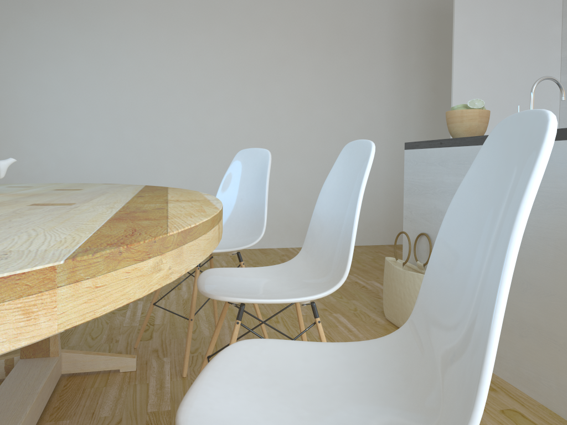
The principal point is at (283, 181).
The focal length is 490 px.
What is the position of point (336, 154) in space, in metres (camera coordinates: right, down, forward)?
(0.54, -0.27, 4.95)

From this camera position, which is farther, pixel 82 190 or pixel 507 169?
pixel 82 190

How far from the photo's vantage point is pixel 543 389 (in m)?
1.69

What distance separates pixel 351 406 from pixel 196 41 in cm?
428

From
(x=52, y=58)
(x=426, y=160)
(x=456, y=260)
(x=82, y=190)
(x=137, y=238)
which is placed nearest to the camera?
(x=137, y=238)

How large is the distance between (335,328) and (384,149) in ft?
9.58

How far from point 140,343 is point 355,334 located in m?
1.01

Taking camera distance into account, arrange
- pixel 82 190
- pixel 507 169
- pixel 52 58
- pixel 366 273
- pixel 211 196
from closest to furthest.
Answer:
1. pixel 507 169
2. pixel 211 196
3. pixel 82 190
4. pixel 366 273
5. pixel 52 58

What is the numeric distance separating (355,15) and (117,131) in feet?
8.51

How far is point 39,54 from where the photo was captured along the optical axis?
4287 mm

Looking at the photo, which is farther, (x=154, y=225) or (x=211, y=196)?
(x=211, y=196)

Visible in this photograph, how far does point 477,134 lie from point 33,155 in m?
3.69

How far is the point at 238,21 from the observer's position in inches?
184

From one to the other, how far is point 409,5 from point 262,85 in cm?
178

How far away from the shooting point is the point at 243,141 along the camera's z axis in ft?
15.5

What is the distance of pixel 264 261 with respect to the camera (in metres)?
4.17

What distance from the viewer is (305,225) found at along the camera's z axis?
16.1 feet

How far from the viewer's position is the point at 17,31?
13.9 ft

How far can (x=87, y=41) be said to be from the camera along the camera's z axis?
4374mm

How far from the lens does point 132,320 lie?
2567 mm

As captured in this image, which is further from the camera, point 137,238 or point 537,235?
point 537,235

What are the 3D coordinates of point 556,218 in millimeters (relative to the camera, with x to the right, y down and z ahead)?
(911, 124, 1633)

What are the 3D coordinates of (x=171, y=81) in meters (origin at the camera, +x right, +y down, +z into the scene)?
(-1.04, -0.93, 4.55)
